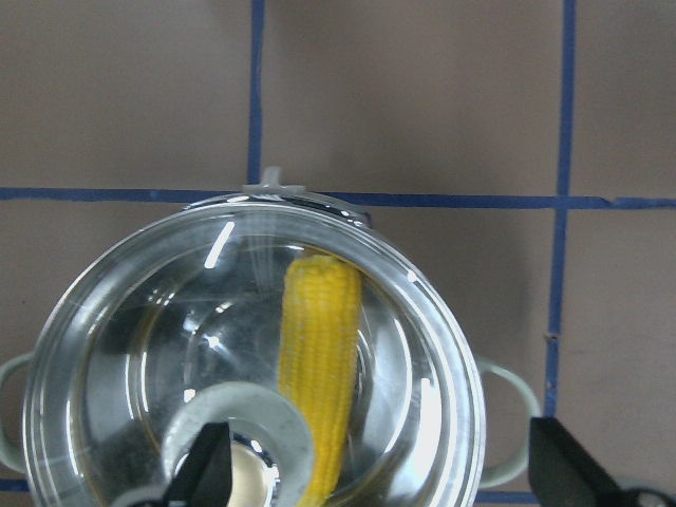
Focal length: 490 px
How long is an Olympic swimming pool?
An Olympic swimming pool is 50 metres long.

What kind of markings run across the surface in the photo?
Blue lines forming a grid

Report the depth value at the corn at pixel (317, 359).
Roughly 0.298 meters

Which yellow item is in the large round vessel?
The corn

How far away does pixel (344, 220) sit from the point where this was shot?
Roughly 0.265 meters

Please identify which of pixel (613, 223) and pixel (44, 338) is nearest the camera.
Pixel (44, 338)

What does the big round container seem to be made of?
It seems to be made of shiny silver-coloured metal.

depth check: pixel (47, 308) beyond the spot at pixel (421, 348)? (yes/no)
Yes

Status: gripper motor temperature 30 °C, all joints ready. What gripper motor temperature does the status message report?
30 °C

